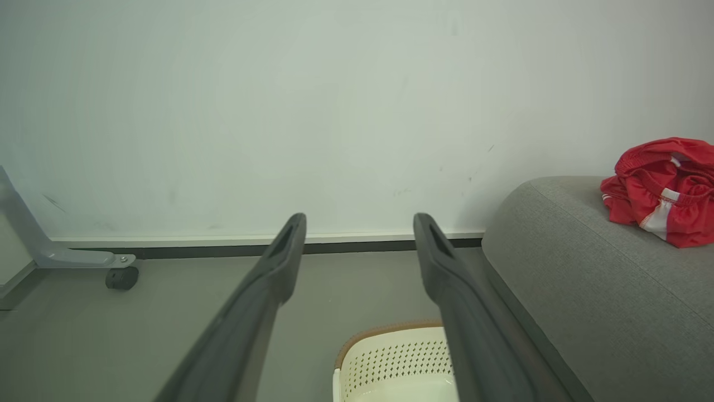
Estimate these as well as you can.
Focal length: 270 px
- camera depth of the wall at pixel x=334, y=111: 0.577m
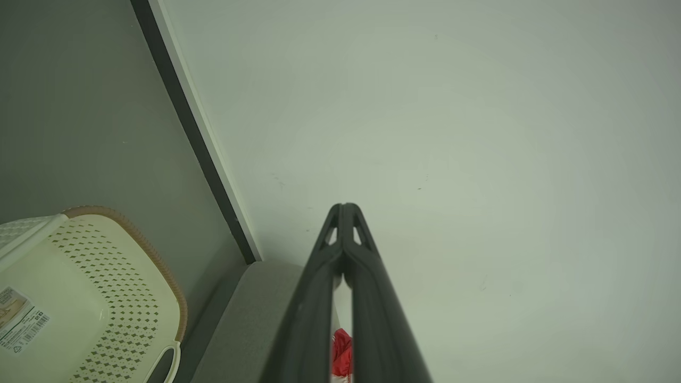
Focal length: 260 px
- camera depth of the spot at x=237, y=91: 0.444m
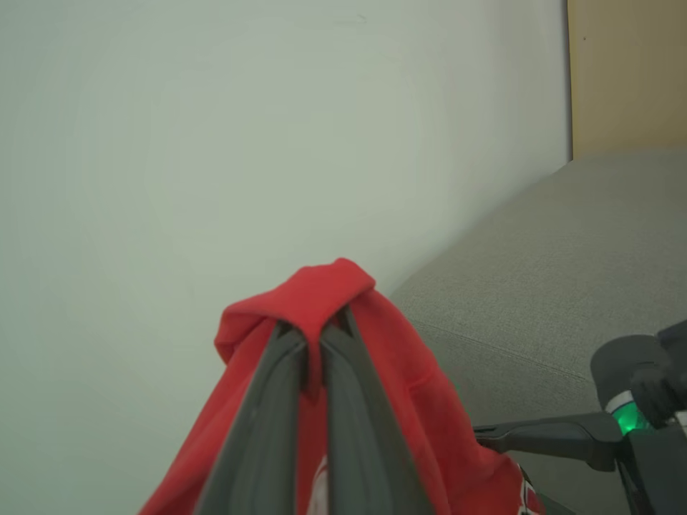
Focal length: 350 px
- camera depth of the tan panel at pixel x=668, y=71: 1.025m
